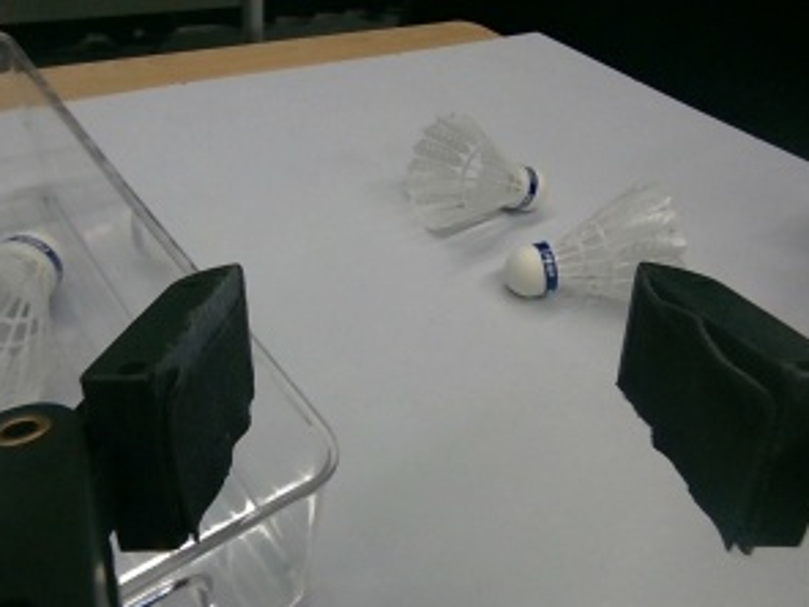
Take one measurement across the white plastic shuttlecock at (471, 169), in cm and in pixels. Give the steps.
Actual size ≈ 5.7 cm
Opposite edges: (458, 116), (484, 217)
Size in pixels = √((484 − 458)² + (217 − 116)²) = 104 px
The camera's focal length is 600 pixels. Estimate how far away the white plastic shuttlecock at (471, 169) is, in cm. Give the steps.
Depth = focal length × actual size / size in pixels = 600 × 5.7 / 104 = 32.9 cm
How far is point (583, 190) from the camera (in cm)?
40.4
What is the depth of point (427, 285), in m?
0.30
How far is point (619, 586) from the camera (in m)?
0.20
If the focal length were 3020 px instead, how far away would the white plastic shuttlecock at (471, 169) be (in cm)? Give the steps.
Depth = focal length × actual size / size in pixels = 3020 × 5.7 / 104 = 165.5 cm
